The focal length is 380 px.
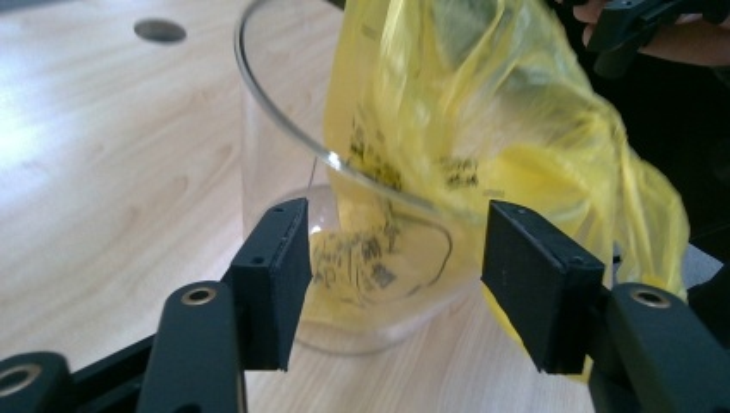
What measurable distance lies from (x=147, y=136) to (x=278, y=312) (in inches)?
11.10

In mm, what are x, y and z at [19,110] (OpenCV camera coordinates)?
(-257, -71, 277)

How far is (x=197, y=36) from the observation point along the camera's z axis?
0.402 metres

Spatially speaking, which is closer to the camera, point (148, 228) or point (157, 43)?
point (148, 228)

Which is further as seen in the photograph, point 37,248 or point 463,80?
point 37,248

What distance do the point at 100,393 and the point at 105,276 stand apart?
0.642 feet

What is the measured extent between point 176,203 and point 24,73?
0.592 ft

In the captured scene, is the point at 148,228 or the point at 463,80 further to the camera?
the point at 148,228

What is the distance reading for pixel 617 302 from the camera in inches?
2.57

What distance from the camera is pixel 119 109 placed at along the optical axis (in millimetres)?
306

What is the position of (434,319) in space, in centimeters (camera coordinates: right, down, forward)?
(5.0, 8.1, 26.7)

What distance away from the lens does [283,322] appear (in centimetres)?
7.7

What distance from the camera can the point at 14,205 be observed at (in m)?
0.231

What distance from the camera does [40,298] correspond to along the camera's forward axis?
20.4 centimetres

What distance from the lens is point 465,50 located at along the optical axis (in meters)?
0.180

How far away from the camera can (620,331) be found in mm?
62

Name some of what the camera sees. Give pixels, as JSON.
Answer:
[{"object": "clear glass cup", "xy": [284, 129]}]

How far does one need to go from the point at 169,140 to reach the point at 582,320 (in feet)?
1.028
